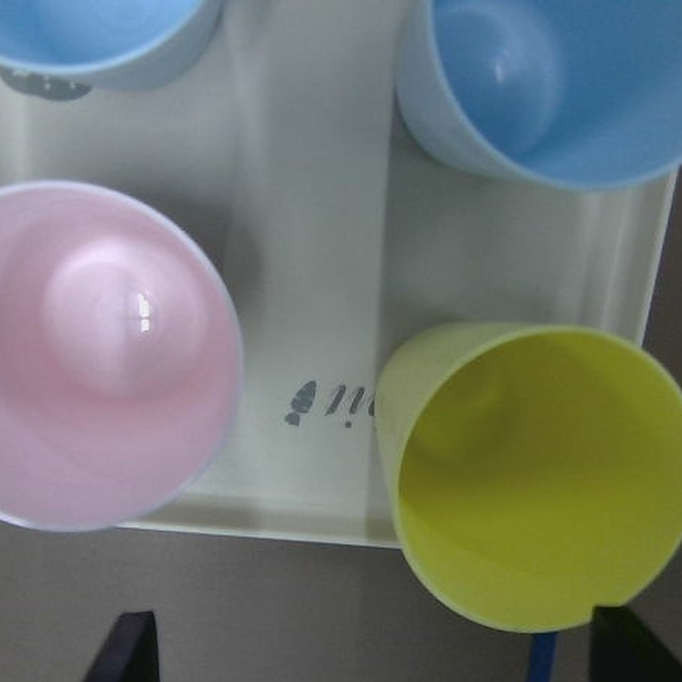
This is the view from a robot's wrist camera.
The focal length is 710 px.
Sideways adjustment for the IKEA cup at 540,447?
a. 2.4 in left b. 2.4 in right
b. 2.4 in right
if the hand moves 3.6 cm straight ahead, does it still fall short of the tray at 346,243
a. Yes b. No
a. Yes
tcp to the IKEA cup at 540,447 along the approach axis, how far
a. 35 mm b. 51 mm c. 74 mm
c. 74 mm
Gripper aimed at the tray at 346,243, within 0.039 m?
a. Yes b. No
b. No
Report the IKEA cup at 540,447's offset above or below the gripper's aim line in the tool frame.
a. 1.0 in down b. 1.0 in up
b. 1.0 in up
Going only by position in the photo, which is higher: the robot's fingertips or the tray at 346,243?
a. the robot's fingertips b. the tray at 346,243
b. the tray at 346,243
